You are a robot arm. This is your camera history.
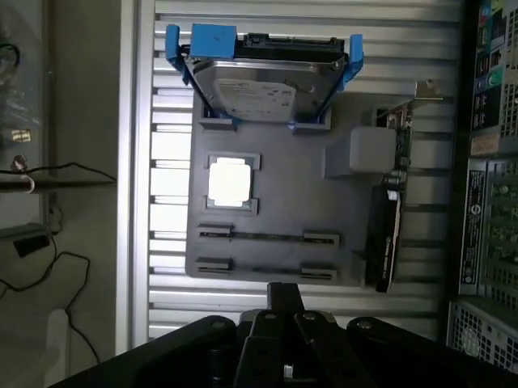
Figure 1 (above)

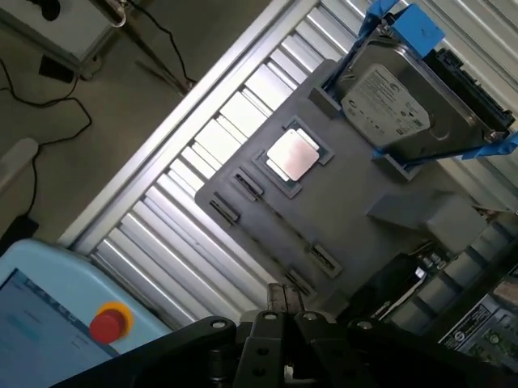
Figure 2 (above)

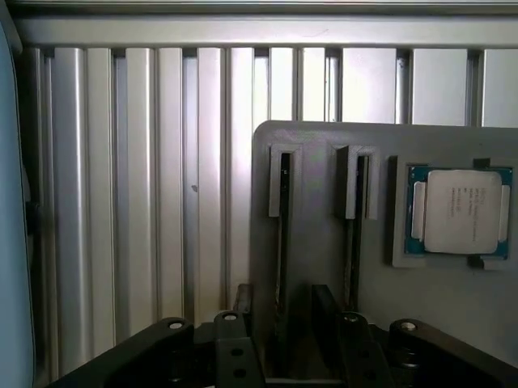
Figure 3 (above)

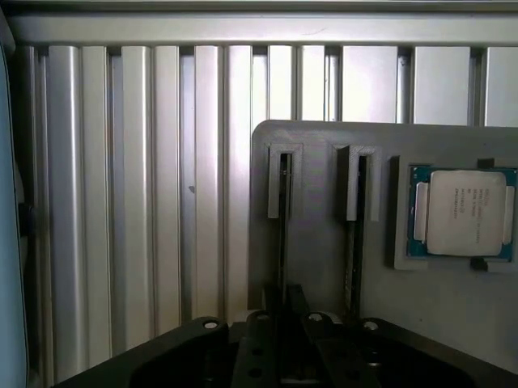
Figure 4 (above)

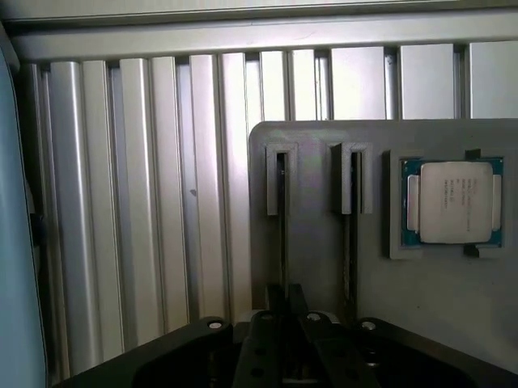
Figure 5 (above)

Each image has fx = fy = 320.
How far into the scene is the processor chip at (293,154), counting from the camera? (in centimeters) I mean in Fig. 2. about 31.9 centimetres
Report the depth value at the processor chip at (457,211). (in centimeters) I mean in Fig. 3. about 15.8 centimetres
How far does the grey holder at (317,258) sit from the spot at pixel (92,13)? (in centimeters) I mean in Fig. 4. about 18.3 centimetres
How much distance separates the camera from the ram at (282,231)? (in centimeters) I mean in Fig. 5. about 16.9 centimetres
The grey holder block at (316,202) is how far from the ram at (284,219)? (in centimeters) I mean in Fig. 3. about 2.3 centimetres
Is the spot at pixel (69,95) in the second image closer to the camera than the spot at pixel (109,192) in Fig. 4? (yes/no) no
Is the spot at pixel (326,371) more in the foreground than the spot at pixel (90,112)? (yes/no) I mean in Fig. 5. yes
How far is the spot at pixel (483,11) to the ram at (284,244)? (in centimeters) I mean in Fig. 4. about 16.7 centimetres
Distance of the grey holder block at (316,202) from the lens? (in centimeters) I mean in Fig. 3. about 17.2 centimetres
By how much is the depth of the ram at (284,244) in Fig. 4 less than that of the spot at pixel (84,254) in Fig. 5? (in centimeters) 2.7 centimetres
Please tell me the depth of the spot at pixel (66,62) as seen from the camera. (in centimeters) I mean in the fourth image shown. about 17.4 centimetres
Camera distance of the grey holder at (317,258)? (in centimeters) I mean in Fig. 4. about 17.0 centimetres
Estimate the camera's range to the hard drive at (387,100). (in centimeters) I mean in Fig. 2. about 23.6 centimetres
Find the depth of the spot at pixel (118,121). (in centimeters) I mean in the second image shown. about 118.4 centimetres
